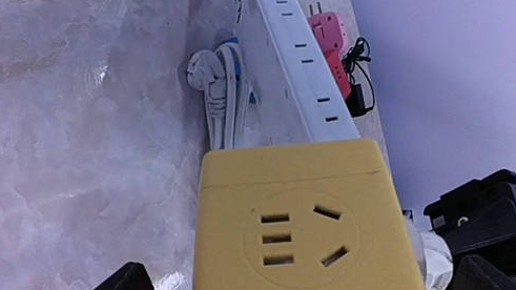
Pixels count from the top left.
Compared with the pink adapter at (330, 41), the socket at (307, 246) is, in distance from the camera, closer.
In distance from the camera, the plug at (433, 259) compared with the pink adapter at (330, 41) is closer.
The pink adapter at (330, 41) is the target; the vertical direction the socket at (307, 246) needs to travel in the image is up.
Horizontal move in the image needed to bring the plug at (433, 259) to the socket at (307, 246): left.
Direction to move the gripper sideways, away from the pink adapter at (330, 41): left.
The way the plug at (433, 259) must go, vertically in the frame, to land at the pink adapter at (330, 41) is up.
